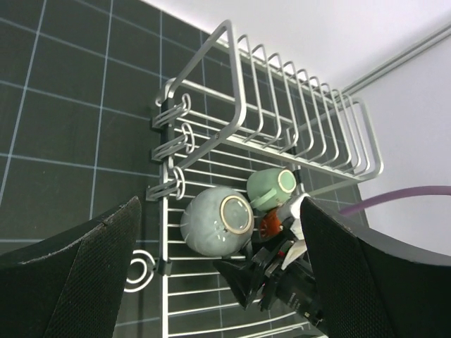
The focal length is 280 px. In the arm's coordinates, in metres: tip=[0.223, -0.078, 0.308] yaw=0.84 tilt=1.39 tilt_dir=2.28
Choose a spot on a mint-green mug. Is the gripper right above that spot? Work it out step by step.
Mint-green mug: at (270, 186)
Spot straight below the gripper: (94, 268)
Offset right in the image ≈ 0.246 m
Offset up in the image ≈ 0.147 m
Image right, in the arm's axes = (cos(yaw), sin(yaw)) = (cos(0.84), sin(0.84)) = (0.667, 0.745)
Image up, in the arm's axes = (-sin(yaw), cos(yaw)) = (-0.745, 0.667)
Move = offset right × image right + offset up × image up = 0.246 × (0.667, 0.745) + 0.147 × (-0.745, 0.667) = (0.055, 0.281) m
New position = tip + move = (0.223, -0.078) + (0.055, 0.281) = (0.278, 0.203) m
Distance to move = √(0.055² + 0.281²) = 0.286 m
Lined up (within 0.02 m)? 0.286 ≥ 0.02, so no
